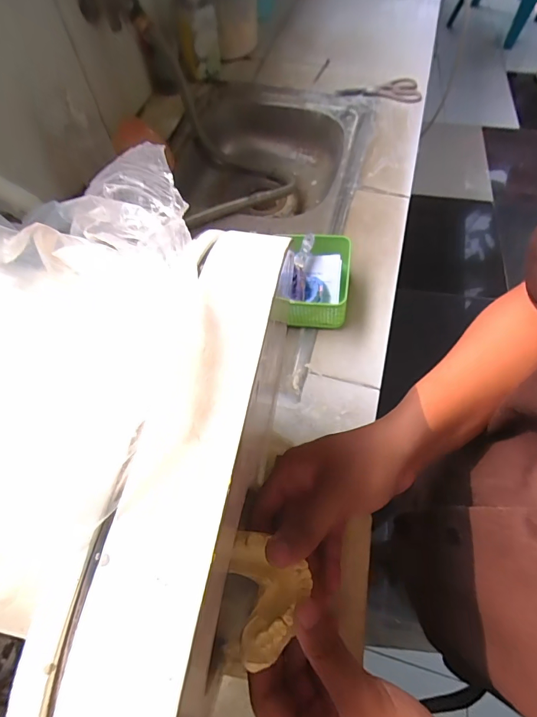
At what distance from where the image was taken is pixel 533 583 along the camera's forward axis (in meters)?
0.233

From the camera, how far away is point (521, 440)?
11.40 inches

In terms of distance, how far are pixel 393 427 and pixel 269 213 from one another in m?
0.724

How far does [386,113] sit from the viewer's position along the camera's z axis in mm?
824

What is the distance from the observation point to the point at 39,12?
55.5 centimetres

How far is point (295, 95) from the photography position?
2.792ft

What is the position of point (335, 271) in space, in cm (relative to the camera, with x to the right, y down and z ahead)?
(10.1, -13.1, 57.1)

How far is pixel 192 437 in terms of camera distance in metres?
0.139

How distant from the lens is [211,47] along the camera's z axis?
0.873 m

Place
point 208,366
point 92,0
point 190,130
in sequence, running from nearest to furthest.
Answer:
point 208,366
point 92,0
point 190,130

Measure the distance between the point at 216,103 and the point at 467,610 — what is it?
1051mm

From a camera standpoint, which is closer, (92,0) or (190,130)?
(92,0)

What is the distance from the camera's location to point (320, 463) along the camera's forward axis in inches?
10.54

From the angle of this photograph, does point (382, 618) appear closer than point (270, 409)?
No

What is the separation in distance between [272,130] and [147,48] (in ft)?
0.976

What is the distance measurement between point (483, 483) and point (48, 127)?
0.756 metres

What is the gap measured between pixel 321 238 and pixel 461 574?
0.462 metres

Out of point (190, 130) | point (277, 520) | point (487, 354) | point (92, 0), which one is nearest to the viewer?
point (277, 520)

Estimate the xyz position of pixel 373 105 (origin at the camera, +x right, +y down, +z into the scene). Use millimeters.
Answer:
(230, -554, 830)

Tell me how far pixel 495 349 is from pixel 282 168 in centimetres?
76.1

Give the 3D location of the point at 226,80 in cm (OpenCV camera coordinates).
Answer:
(-9.9, -64.9, 88.6)

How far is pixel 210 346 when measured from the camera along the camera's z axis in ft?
0.511

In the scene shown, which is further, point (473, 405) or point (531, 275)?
point (531, 275)
